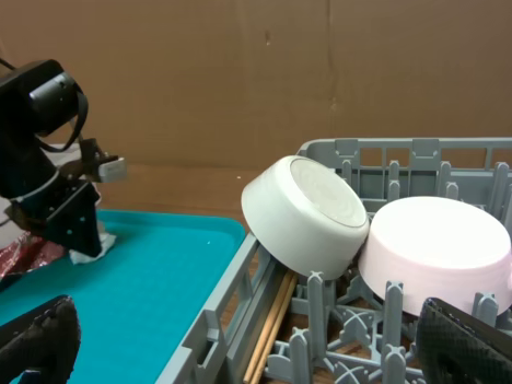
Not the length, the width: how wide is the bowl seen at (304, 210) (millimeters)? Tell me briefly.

The bowl seen at (304, 210) is roughly 99 millimeters across.

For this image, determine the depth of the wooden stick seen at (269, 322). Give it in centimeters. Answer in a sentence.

Along the camera's viewing axis, the wooden stick seen at (269, 322) is 29.0 centimeters out.

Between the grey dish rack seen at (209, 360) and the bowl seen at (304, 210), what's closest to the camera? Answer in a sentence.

Looking at the grey dish rack seen at (209, 360) and the bowl seen at (304, 210), the camera sits closer to the grey dish rack.

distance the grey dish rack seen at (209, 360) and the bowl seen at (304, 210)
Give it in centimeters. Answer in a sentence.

The actual distance between the grey dish rack seen at (209, 360) and the bowl seen at (304, 210) is close to 12.2 centimeters.

